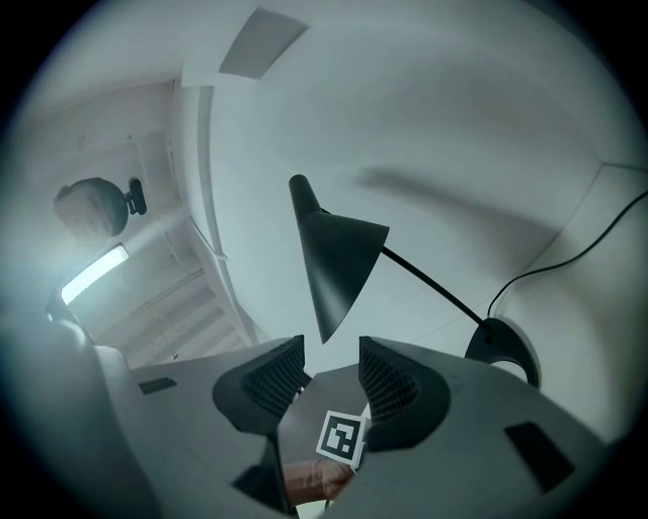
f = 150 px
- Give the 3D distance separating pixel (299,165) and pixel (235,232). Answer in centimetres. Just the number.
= 64.6
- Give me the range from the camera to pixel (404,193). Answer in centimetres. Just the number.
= 26.0
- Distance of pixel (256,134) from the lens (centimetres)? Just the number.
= 37.9
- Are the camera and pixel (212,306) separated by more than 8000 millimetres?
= No
